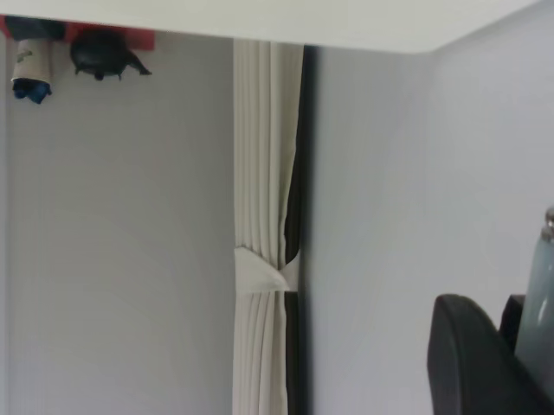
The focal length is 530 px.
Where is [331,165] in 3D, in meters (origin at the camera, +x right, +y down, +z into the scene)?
(0.098, -0.098, 1.072)

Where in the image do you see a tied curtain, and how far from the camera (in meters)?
(267, 234), 1.212 meters

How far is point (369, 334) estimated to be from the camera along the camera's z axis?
906 millimetres

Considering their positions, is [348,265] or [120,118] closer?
[348,265]

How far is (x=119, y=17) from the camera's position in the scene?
569mm

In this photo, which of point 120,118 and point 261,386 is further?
point 120,118

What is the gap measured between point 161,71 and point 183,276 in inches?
21.84

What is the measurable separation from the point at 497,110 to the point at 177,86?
1013mm

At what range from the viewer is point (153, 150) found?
4.683 ft

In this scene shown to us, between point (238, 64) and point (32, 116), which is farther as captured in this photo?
point (32, 116)

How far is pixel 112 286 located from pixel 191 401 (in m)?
0.389

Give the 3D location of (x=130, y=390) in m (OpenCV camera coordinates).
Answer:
(-0.415, 0.482, 1.455)

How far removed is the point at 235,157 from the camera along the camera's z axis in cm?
127.7

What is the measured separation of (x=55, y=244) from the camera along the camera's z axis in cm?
140.8

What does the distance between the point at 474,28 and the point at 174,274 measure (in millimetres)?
1072

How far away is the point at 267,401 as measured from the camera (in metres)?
1.234

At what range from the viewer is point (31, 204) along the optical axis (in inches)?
54.91

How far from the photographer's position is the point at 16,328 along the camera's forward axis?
1.403 metres

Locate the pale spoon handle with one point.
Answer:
[541,312]
